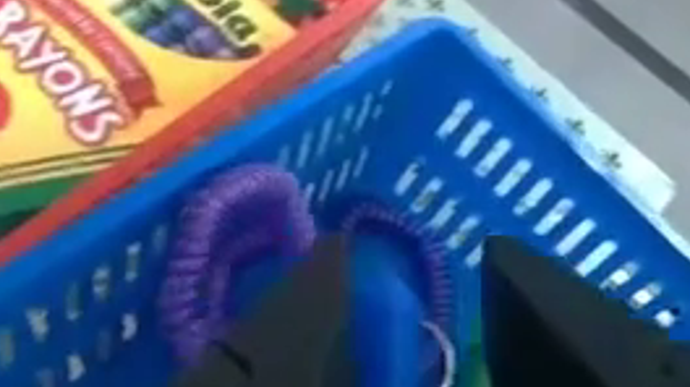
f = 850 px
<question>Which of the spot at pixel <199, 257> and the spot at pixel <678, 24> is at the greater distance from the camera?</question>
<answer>the spot at pixel <678, 24></answer>
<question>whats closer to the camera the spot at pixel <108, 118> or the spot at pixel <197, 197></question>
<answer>the spot at pixel <197, 197></answer>
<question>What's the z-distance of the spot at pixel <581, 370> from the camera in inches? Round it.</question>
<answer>around 3 inches</answer>
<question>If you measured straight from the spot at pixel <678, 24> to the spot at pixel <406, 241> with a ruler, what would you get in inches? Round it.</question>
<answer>around 58 inches</answer>
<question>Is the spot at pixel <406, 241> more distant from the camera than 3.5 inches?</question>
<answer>yes</answer>
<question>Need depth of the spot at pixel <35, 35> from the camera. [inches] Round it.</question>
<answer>around 8 inches</answer>
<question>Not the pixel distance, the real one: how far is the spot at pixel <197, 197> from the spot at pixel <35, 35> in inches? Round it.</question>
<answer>around 3 inches</answer>
